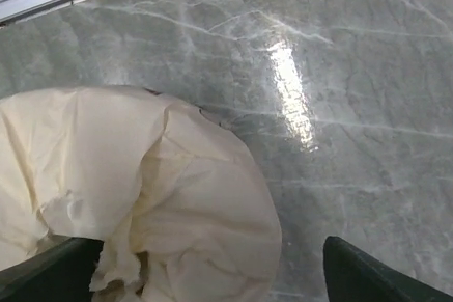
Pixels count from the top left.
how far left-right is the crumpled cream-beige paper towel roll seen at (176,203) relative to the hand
left by 0.9 cm

